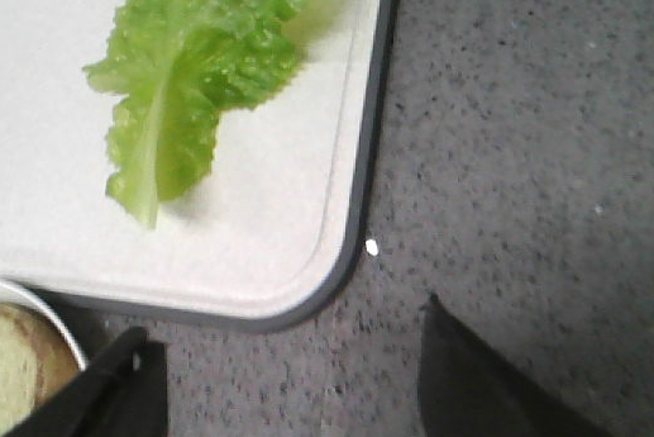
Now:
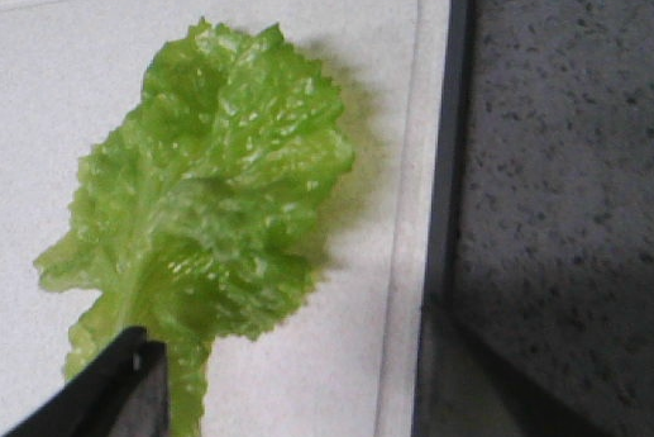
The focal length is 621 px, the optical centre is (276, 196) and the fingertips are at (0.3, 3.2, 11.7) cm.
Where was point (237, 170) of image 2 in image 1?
out of view
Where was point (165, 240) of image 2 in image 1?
[195, 37]
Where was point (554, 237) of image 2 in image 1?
[450, 36]
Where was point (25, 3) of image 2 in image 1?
out of view
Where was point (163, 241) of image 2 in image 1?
[193, 38]
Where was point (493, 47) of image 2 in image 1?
out of view
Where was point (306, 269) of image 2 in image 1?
[293, 57]
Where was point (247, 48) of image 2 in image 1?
out of view
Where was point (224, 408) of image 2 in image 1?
[229, 152]
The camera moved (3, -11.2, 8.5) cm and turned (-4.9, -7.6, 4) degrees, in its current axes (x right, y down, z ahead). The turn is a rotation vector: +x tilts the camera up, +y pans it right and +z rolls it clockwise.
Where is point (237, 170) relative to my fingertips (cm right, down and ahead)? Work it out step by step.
Match in image 1: out of view, so can't triangulate
Depth ~ 19.2 cm
Right of the camera = (x - centre x) * depth / focal length = (237 - 276) * 19.2 / 621 = -1.2 cm
Down from the camera = (y - centre y) * depth / focal length = (170 - 196) * 19.2 / 621 = -0.8 cm
From the fingertips = (right, down, depth) - fingertips = (-1.2, -0.8, 19.2) - (0.3, 3.2, 11.7) = (-1.5, -4.0, 7.5) cm
Between the fingers? no
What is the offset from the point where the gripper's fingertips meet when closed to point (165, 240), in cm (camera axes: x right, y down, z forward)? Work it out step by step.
Match in image 1: (195, 37)
Lens distortion: small
Without the rotation = (195, 37) rotated by (4.9, 7.6, -4) degrees = (264, -16)
Parallax in y = -16 - 240 = -256 px
Pixels from centre = -16 - 196 = -212 px
Depth = (focal length * move down - pixels from centre * move ahead) / parallax = (621 * (-11.2) - (-212) * 8.5) / (-256) = (-6955.2 - (-1802)) / (-256) = -5153.2 / (-256) = 20.1 cm
Right of the camera = (x - centre x) * depth / focal length = (165 - 276) * 20.1 / 621 = -3.6 cm
Down from the camera = (y - centre y) * depth / focal length = (240 - 196) * 20.1 / 621 = 1.4 cm
From the fingertips = (right, down, depth) - fingertips = (-3.6, 1.4, 20.1) - (0.3, 3.2, 11.7) = (-3.9, -1.8, 8.4) cm
Between the fingers? no
